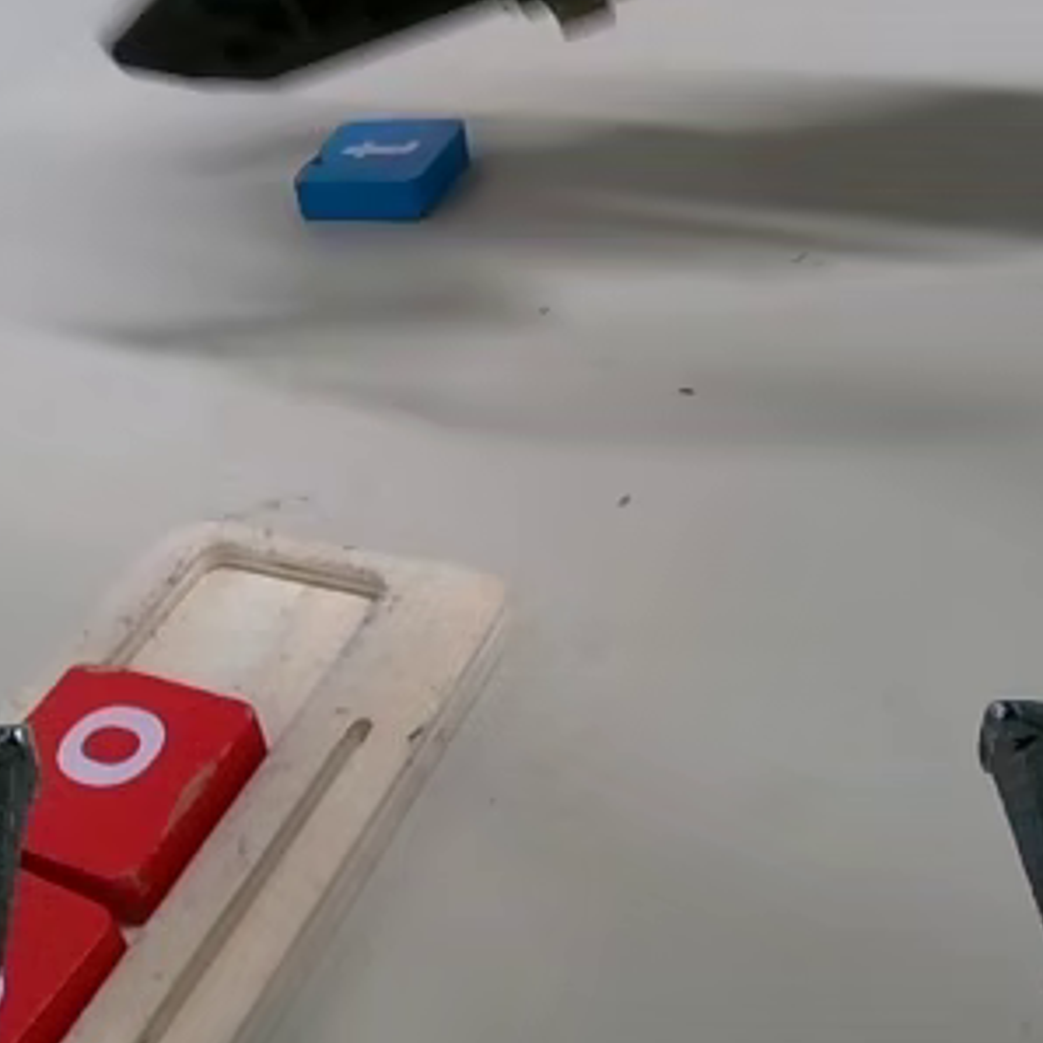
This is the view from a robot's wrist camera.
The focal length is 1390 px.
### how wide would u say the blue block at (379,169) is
Something like 0.033 m.

